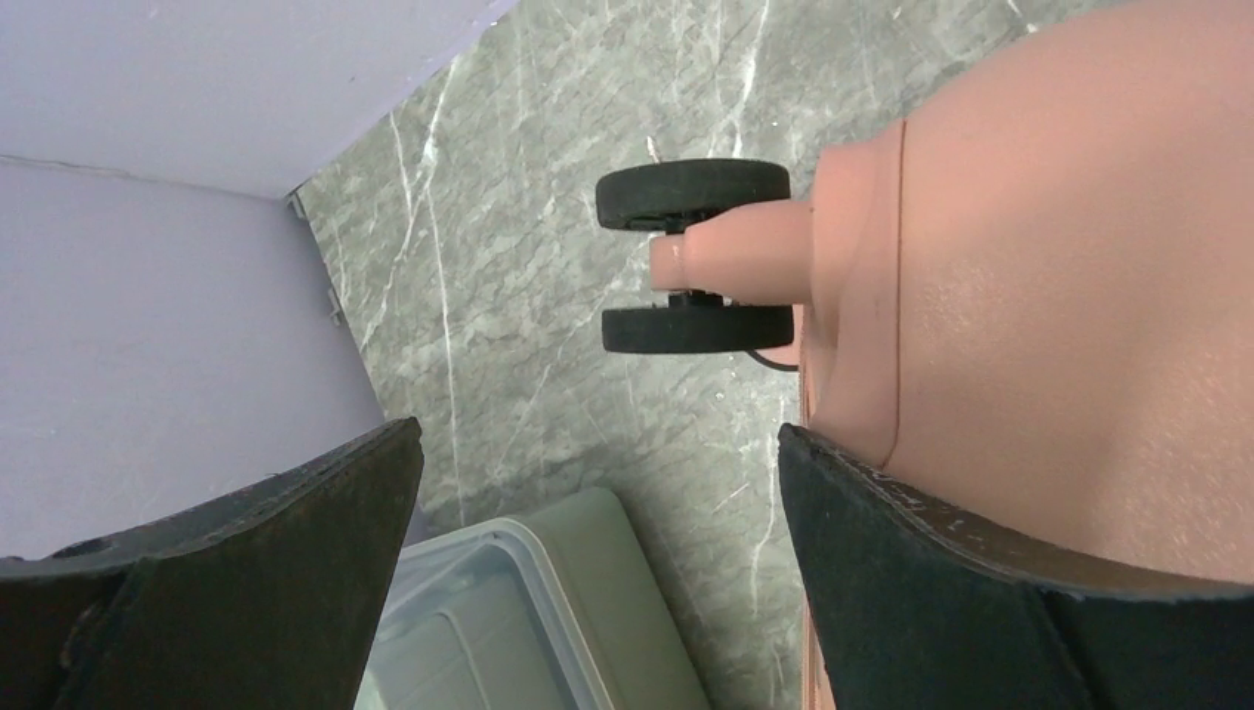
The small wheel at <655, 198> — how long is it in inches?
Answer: 2 inches.
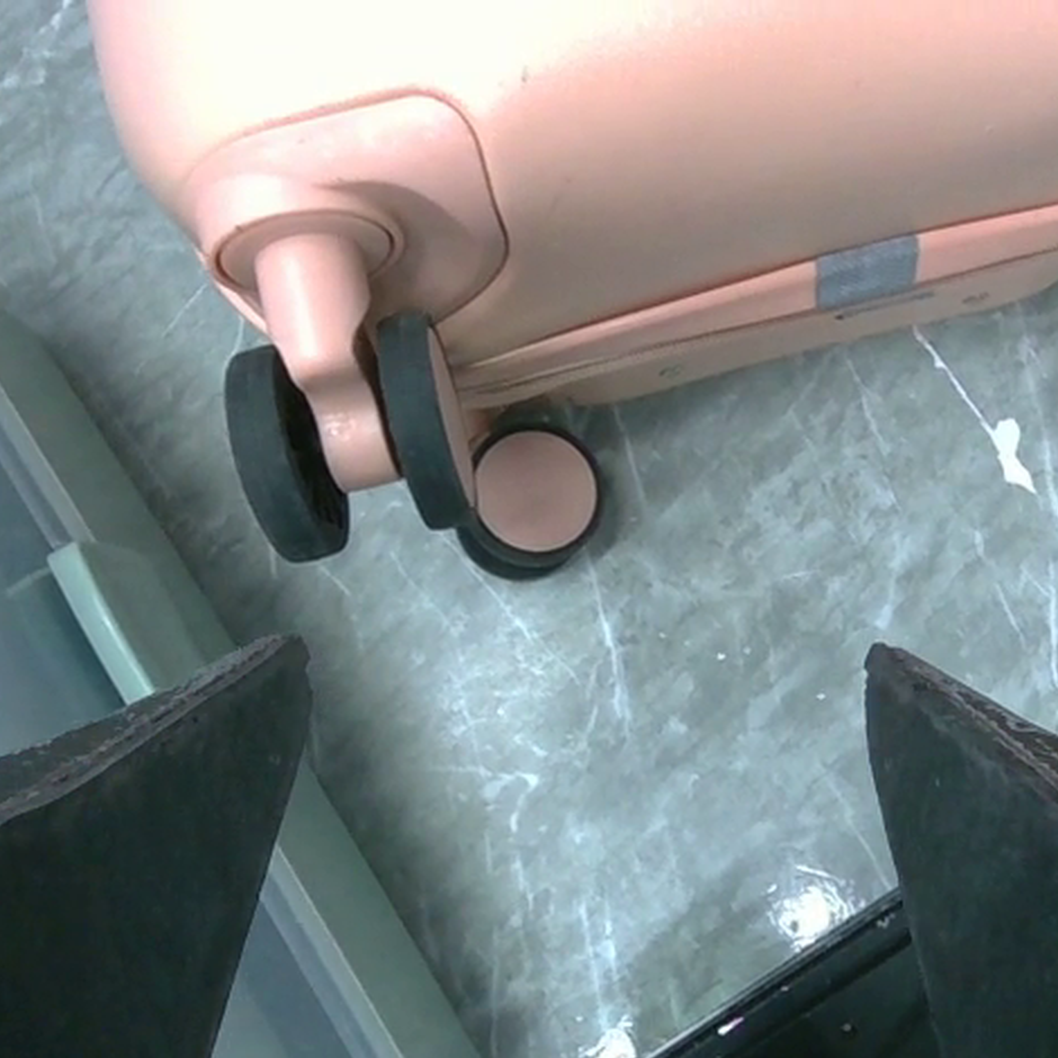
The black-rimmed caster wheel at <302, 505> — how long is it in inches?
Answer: 2 inches.
